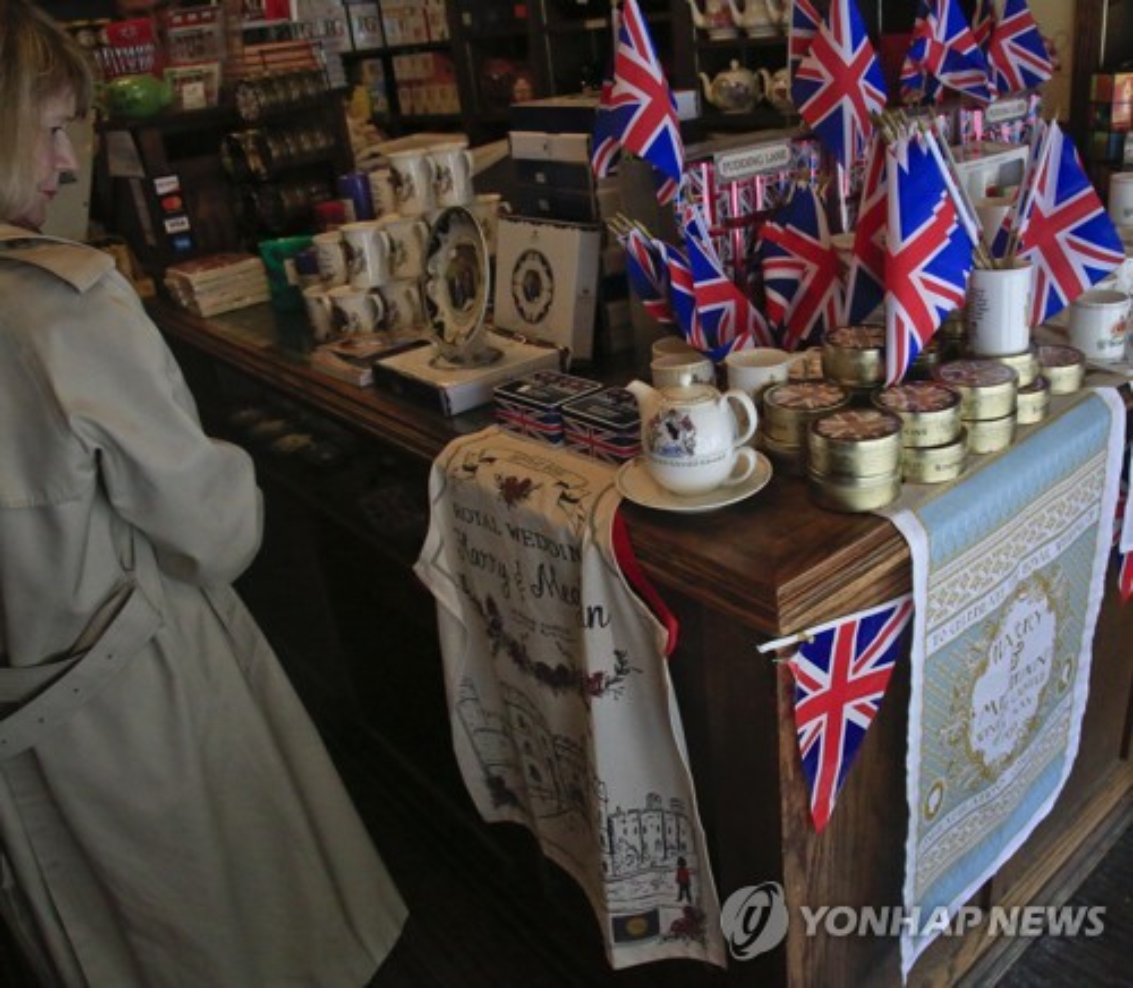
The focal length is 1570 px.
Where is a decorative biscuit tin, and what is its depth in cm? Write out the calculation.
Location: (540, 404)
Opposite edges: (497, 420), (599, 384)
Apparent size = √((599 − 497)² + (420 − 384)²) = 108 px
True size ≈ 12.5 cm
Distance from the camera = focal length × true size ÷ apparent size = 1570 × 12.5 ÷ 108 = 181.7 cm
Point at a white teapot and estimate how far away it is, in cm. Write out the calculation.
Location: (696, 436)
Opposite edges: (626, 386), (755, 465)
Apparent size = √((755 − 626)² + (465 − 386)²) = 151 px
True size ≈ 15.1 cm
Distance from the camera = focal length × true size ÷ apparent size = 1570 × 15.1 ÷ 151 = 157.0 cm
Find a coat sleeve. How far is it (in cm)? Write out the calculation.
Location: (152, 438)
Opposite edges: (78, 297), (234, 578)
Apparent size = √((234 − 78)² + (578 − 297)²) = 321 px
True size ≈ 35.5 cm
Distance from the camera = focal length × true size ÷ apparent size = 1570 × 35.5 ÷ 321 = 173.6 cm
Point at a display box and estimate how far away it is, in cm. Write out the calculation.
Location: (549, 282)
Opposite edges: (531, 218), (574, 359)
Apparent size = √((574 − 531)² + (359 − 218)²) = 147 px
True size ≈ 19.4 cm
Distance from the camera = focal length × true size ÷ apparent size = 1570 × 19.4 ÷ 147 = 207.2 cm
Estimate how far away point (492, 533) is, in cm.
177.7
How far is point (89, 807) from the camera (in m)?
1.88
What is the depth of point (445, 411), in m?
1.93
